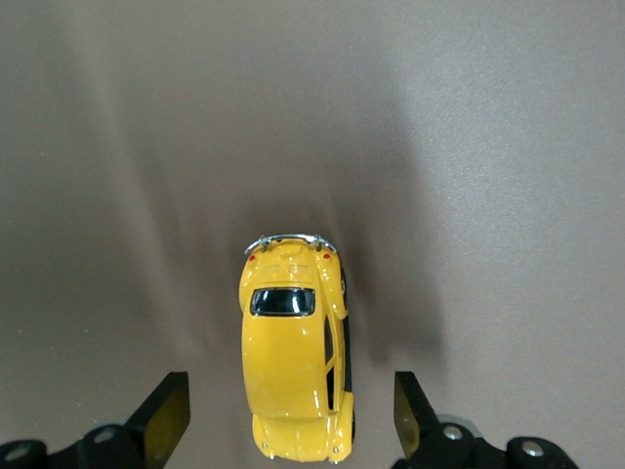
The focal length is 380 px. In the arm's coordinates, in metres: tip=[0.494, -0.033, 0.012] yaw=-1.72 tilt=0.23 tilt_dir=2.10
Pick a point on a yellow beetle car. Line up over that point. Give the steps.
Yellow beetle car: pixel (294, 357)
Where the gripper would land: (291, 381)
Gap right in the image ≈ 0.005 m
Gap up in the image ≈ 0.020 m
Image right, in the arm's axes = (cos(yaw), sin(yaw)) = (cos(-1.72), sin(-1.72)) = (-0.149, -0.989)
Image up, in the arm's axes = (-sin(yaw), cos(yaw)) = (0.989, -0.149)
Move = gap right × image right + gap up × image up = 0.005 × (-0.149, -0.989) + 0.020 × (0.989, -0.149) = (0.019, -0.008) m
Target = tip + move = (0.494, -0.033) + (0.019, -0.008) = (0.513, -0.041) m
Distance to move = √(0.019² + (-0.008)²) = 0.021 m
Already lined up (within 0.02 m)? 0.021 ≥ 0.02, so no
